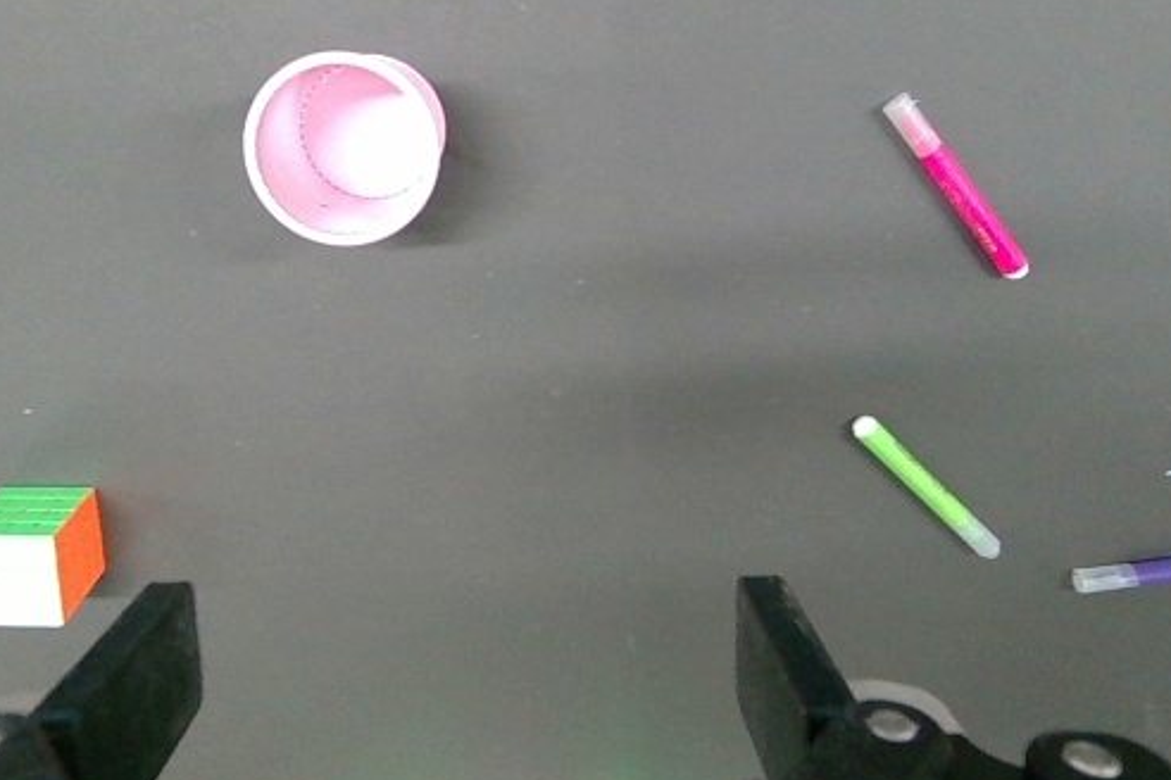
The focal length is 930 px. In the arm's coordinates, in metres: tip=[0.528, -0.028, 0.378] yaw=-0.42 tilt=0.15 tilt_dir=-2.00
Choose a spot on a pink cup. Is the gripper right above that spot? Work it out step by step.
Pink cup: pixel (343, 139)
Going straight down, the gripper lands at: (510, 239)
Error right in the image ≈ -0.092 m
Error up in the image ≈ 0.061 m
Image right, in the arm's axes = (cos(yaw), sin(yaw)) = (cos(-0.42), sin(-0.42)) = (0.913, -0.408)
Image up, in the arm's axes = (-sin(yaw), cos(yaw)) = (0.408, 0.913)
Move = error right · image right + error up · image up = -0.092 · (0.913, -0.408) + 0.061 · (0.408, 0.913) = (-0.059, 0.093) m
Goal = tip + move = (0.528, -0.028) + (-0.059, 0.093) = (0.469, 0.065) m
Distance to move = √((-0.059)² + 0.093²) = 0.110 m
Lined up (within 0.02 m)? 0.110 ≥ 0.02, so no
